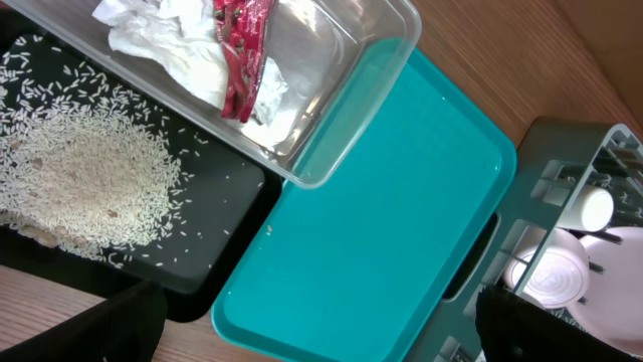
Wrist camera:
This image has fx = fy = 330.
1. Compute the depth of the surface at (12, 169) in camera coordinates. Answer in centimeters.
About 28.9 cm.
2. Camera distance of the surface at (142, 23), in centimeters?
About 27.0 cm.
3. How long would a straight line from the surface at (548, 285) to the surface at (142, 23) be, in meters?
About 0.557 m.
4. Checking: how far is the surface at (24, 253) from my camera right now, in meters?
About 0.301 m.
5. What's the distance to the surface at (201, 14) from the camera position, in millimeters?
About 282 mm.
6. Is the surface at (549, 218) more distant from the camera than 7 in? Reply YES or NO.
YES.
